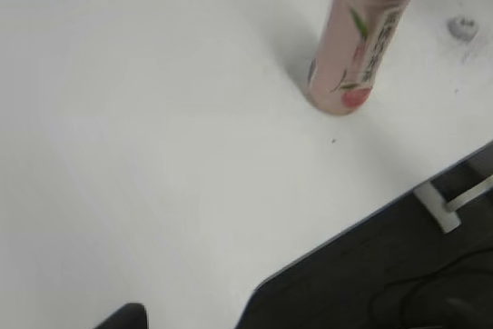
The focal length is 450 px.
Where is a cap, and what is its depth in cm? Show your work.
Position in the image: (461, 27)
Edge pixels: (449, 21), (475, 34)
Span in pixels = √((475 - 449)² + (34 - 21)²) = 29 px
True span ≈ 3.4 cm
Distance from the camera = focal length × true span / span in pixels = 450 × 3.4 / 29 = 52.8 cm
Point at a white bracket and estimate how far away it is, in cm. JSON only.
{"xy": [441, 211], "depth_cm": 141.5}
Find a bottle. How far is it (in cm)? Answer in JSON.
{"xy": [355, 54], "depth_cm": 37.9}
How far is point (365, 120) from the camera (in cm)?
45.6
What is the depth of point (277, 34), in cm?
49.3
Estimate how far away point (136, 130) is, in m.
0.42
